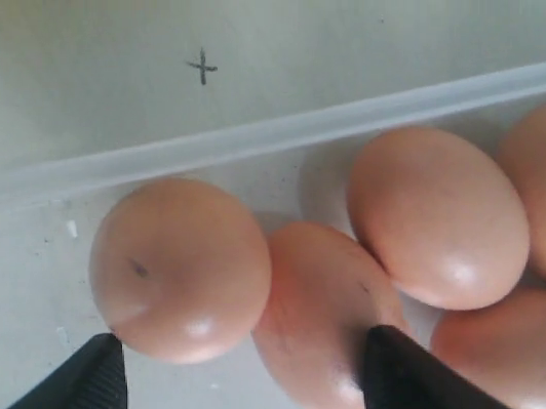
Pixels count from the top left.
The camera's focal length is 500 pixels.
Robot gripper fingers open to 0.9 in: is the brown egg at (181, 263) too wide to fit between them? Answer: Yes.
With respect to the small drawn cross at (201, 66), what is the relative position of the brown egg at (181, 263) along the camera's left/right, up/down and forward/back axes? Answer: 0.0 in to the left, 2.3 in down, 1.8 in back.
